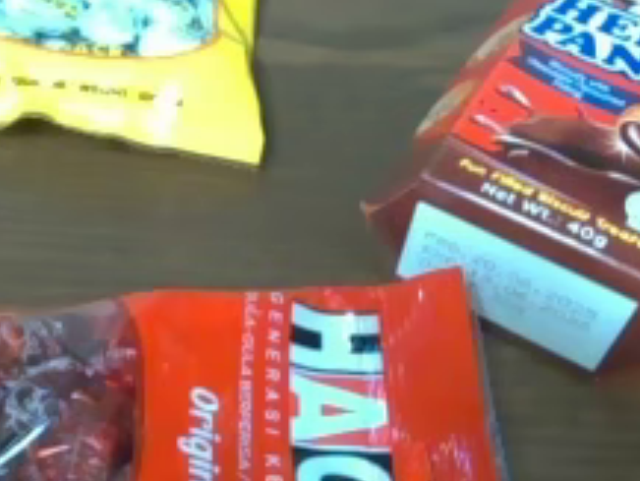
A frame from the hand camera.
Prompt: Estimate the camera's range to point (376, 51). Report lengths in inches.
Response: 12.4 inches

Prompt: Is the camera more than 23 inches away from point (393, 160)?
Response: No

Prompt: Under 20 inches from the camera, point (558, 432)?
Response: Yes

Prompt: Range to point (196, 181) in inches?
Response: 10.7 inches

